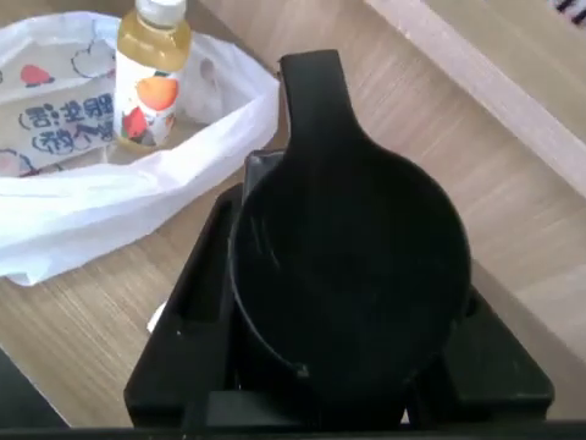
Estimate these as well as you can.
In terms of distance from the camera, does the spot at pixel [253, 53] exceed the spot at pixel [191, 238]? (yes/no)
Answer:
Yes
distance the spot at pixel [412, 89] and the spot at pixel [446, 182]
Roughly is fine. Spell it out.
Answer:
Eleven centimetres
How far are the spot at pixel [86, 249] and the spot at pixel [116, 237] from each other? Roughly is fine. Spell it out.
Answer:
Three centimetres
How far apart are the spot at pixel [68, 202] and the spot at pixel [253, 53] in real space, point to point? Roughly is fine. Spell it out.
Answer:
Thirty centimetres
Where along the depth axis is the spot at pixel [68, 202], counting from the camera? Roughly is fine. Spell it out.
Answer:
Thirty-one centimetres
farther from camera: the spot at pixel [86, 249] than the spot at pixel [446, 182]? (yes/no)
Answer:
No
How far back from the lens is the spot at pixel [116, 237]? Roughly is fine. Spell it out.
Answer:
Thirty-six centimetres
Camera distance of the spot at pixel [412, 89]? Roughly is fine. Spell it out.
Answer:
Forty-one centimetres
